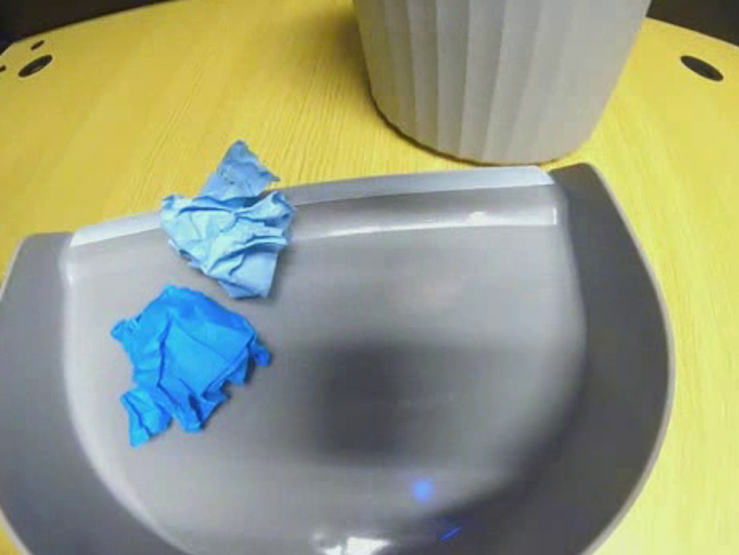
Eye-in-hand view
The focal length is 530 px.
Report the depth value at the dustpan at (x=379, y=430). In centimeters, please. 15.0 cm
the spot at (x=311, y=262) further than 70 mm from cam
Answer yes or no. yes
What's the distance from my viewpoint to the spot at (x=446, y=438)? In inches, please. 5.8 in
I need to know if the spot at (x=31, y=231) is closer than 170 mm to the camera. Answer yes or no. no
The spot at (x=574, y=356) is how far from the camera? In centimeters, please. 15.1 cm
